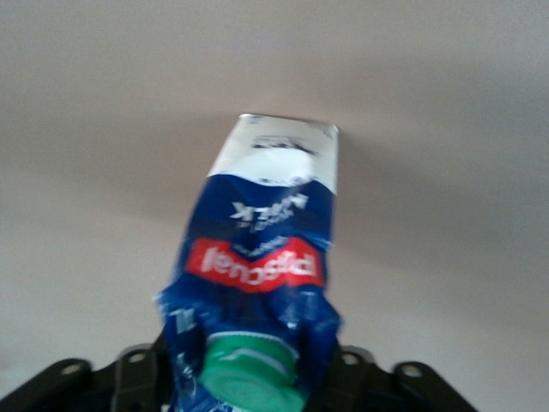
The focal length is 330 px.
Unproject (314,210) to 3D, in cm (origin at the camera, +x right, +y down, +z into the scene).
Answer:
(1.7, 0.2, 15.0)

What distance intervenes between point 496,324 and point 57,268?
1.580 feet

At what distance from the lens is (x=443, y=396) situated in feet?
0.307

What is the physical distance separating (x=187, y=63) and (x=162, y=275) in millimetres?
224

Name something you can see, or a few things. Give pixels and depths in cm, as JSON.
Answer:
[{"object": "carton", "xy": [267, 250], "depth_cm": 13.5}, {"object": "green cap", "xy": [250, 373], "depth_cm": 10.2}]

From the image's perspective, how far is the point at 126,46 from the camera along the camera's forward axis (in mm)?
238

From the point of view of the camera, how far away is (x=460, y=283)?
12.57 inches

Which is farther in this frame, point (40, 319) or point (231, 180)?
point (40, 319)

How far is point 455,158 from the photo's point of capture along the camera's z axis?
25.4cm

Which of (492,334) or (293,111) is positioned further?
(492,334)

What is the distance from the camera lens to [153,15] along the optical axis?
0.225 metres

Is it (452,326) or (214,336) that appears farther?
(452,326)

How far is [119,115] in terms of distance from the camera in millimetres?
267

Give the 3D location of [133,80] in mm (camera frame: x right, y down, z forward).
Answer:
(-109, -96, 250)

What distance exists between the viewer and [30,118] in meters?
0.277

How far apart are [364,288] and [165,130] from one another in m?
0.240

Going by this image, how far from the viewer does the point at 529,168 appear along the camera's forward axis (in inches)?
9.89

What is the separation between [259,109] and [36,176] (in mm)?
225
